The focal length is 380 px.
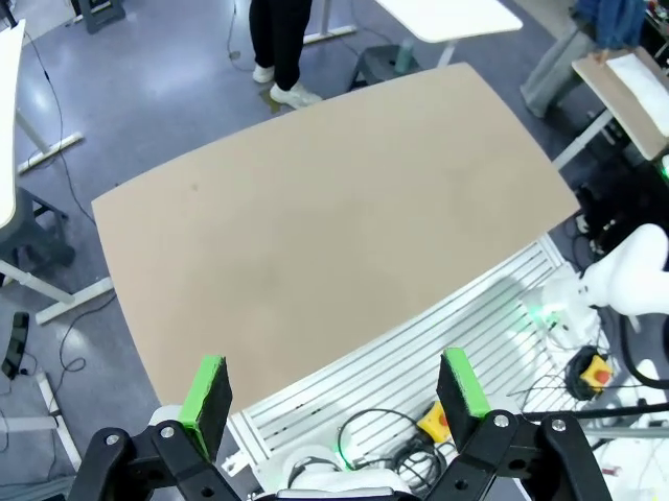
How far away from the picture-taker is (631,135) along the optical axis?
4.218 ft

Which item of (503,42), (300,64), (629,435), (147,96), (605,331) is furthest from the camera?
(503,42)

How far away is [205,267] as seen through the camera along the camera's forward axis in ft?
2.56

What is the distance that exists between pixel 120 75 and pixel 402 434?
2574 millimetres

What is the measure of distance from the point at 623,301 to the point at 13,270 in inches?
74.66

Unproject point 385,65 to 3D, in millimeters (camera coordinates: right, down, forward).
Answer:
(254, -934, 1660)

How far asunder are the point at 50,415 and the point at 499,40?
3861 millimetres

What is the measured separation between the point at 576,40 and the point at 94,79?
118.47 inches

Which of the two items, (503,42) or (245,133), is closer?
(245,133)

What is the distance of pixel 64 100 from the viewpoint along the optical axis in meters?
1.95

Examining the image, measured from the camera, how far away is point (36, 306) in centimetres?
152.8

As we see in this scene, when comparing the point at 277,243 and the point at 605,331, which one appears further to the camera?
the point at 605,331

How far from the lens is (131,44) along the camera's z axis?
2.16 m

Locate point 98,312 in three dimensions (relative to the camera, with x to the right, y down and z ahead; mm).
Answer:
(-1113, 258, 1563)

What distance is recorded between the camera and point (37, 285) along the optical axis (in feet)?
4.03

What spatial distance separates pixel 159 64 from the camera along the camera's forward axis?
2.09 m

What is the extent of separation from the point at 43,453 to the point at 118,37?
9.122 ft

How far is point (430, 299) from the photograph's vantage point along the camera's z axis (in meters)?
0.81

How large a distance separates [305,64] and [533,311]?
1.98m

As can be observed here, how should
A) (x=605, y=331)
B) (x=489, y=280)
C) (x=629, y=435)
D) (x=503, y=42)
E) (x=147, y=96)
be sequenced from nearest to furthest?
1. (x=629, y=435)
2. (x=489, y=280)
3. (x=605, y=331)
4. (x=147, y=96)
5. (x=503, y=42)

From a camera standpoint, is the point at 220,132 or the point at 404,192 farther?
the point at 220,132

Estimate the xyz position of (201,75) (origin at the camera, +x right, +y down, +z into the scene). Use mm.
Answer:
(-814, -1136, 2074)

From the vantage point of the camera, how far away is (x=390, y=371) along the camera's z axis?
2.899ft
